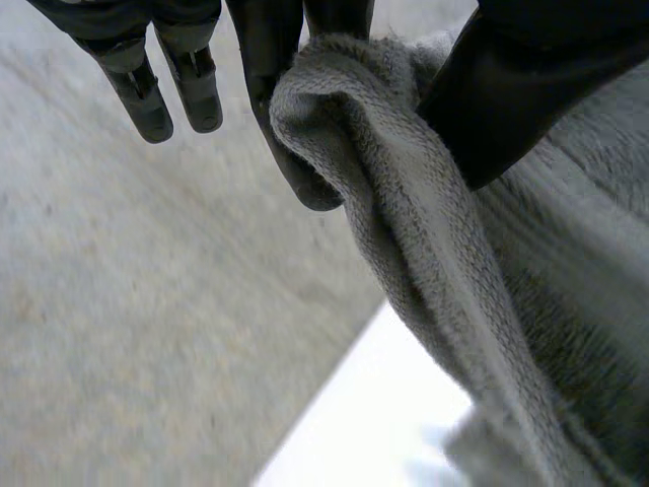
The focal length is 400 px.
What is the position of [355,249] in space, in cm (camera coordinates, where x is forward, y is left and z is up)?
(68.8, -5.1, -0.4)

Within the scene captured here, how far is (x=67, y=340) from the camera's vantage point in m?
0.552

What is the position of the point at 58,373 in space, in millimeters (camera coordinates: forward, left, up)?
(540, 366, -174)

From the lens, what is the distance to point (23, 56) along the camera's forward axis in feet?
2.094

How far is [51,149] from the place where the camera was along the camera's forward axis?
610 mm

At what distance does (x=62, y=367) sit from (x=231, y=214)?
0.322 m

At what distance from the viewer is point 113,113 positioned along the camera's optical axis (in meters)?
0.648

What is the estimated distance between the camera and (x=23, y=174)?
1.943ft

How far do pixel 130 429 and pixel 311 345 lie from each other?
0.279 metres

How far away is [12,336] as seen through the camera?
53.8 cm

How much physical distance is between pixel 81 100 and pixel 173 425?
20.81 inches

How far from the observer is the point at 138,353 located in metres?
0.569

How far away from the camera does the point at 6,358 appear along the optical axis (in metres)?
0.531

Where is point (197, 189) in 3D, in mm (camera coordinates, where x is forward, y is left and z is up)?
(649, 209, 94)

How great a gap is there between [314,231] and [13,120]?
498 mm

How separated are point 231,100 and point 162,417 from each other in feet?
1.718

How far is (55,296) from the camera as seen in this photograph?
22.13 inches

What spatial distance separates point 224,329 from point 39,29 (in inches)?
23.03
